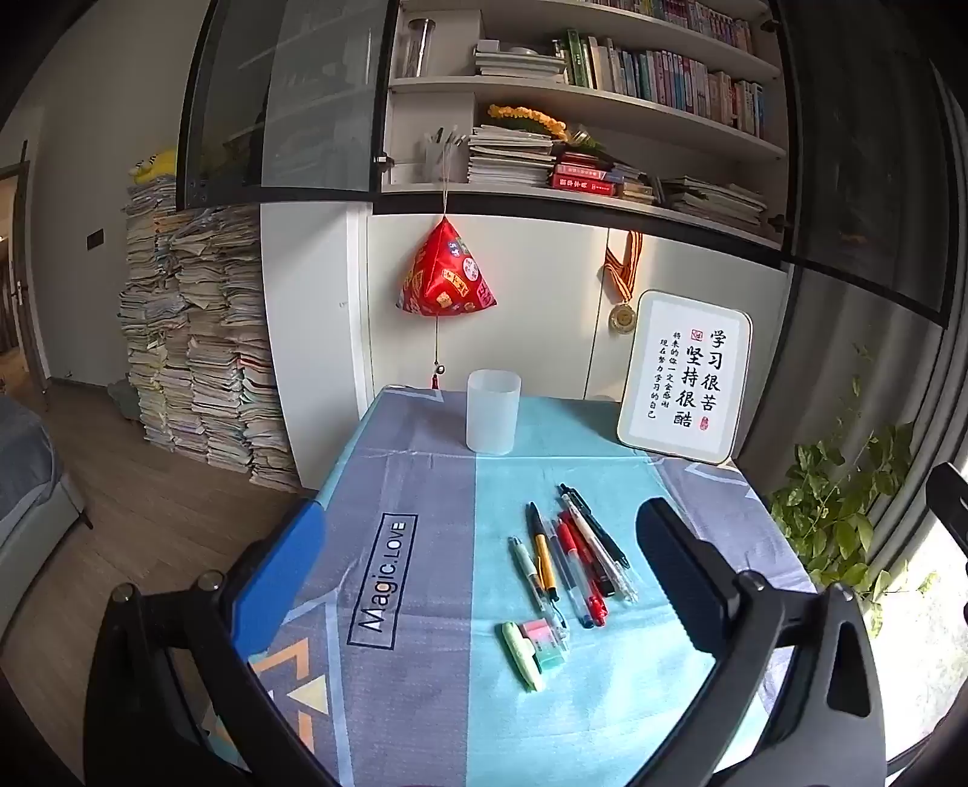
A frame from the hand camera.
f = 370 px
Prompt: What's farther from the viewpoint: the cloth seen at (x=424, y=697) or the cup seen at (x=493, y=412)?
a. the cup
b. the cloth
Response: a

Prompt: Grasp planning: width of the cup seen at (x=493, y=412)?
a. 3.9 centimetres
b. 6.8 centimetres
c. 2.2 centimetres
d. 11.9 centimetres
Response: b

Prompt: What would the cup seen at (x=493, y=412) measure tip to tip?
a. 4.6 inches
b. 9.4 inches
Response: a

